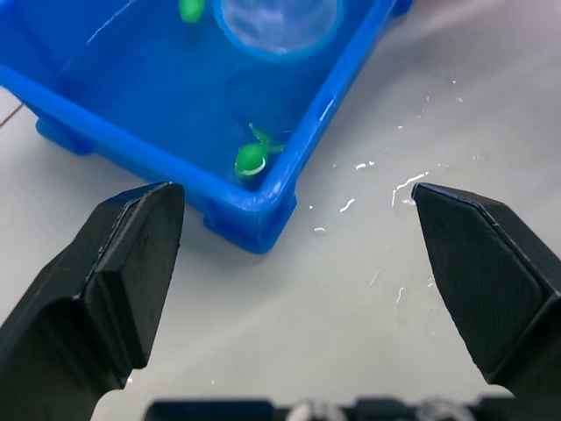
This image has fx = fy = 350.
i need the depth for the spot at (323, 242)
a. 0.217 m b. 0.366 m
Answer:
a
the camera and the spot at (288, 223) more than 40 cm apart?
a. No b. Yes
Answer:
a
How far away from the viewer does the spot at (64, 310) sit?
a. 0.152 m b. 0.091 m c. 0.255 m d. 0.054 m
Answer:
d
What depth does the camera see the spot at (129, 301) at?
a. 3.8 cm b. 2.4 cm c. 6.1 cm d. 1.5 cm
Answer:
c
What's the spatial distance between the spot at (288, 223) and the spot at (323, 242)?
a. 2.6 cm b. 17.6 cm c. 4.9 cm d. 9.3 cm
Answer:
a
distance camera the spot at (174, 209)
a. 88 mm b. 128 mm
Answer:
a
